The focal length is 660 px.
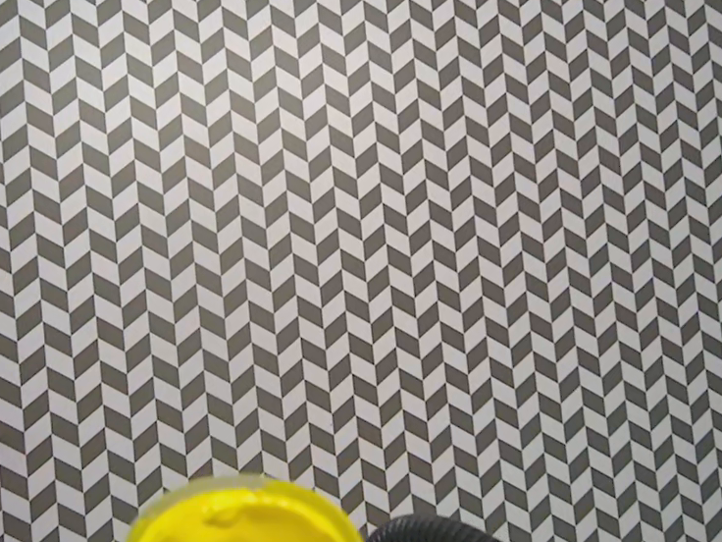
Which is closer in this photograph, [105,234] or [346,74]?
[105,234]

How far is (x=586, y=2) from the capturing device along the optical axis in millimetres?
754

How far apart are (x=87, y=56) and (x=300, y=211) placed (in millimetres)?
244

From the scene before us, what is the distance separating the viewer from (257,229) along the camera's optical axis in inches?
24.77

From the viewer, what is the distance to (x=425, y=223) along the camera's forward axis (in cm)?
69.0

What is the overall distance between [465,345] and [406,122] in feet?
0.710

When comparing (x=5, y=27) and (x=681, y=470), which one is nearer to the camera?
(x=5, y=27)

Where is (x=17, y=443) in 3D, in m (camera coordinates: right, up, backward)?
(-0.312, -0.149, -0.547)

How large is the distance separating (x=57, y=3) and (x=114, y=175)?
0.158 m

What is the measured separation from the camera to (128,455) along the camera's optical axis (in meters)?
0.583

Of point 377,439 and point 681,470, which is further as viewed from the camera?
point 681,470

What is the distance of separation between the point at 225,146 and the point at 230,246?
0.296 ft

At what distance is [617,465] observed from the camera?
0.758m

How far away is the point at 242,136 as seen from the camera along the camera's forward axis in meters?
0.623

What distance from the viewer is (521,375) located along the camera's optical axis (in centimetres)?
72.5

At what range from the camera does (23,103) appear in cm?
54.6

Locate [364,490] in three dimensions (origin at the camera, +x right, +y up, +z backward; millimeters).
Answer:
(-4, -200, -665)

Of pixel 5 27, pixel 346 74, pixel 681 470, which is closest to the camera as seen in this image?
pixel 5 27

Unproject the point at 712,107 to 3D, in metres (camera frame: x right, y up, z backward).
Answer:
(0.358, 0.167, -0.806)

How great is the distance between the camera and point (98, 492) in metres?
0.573

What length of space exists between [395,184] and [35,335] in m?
0.375

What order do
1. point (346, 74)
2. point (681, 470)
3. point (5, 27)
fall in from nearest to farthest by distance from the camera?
point (5, 27) → point (346, 74) → point (681, 470)

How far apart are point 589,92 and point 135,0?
1.545ft
